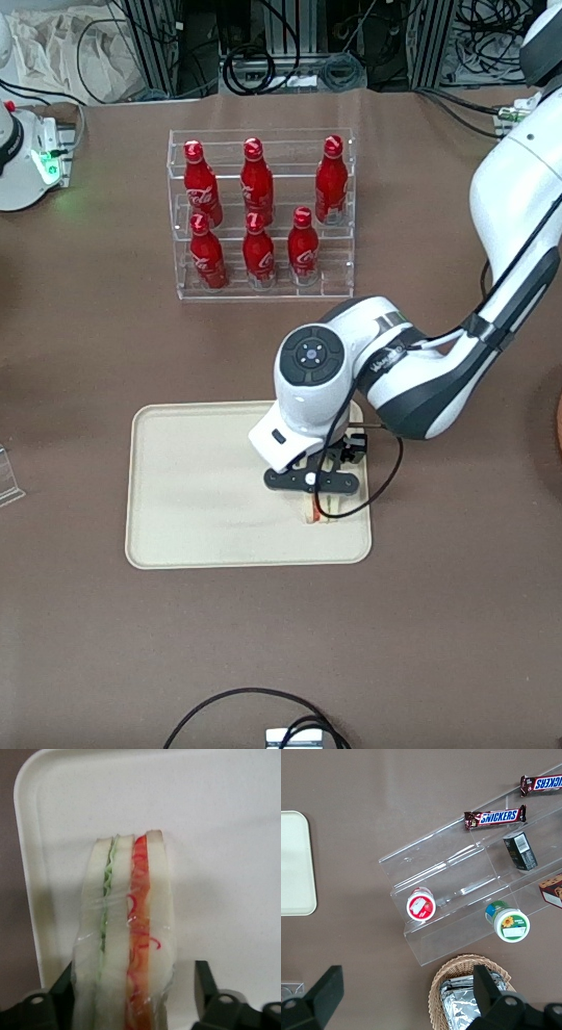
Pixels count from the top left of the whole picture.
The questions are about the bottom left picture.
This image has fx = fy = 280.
1. What's the distance from my viewpoint to the sandwich at <125, 943>? [centimetres]
14.0 cm
2. For this image, determine the depth of point <269, 894>. [centimetres]
19.6 cm
3. Where along the depth axis is point <76, 977>, counting from the camera? [centimetres]
13.5 cm
4. How far into the scene is point <180, 1019>, counting from the camera? [centimetres]
21.2 cm
5. At what distance from the camera does point <62, 1025> appear? [centimetres]
13.0 cm
6. Report the depth value at point <137, 950>. [centimetres]
13.8 cm
7. What's the distance from my viewpoint to point <155, 1009>? [centimetres]
12.4 cm
8. Can you tell how far point <239, 888> is from the camera? [centimetres]
19.7 cm
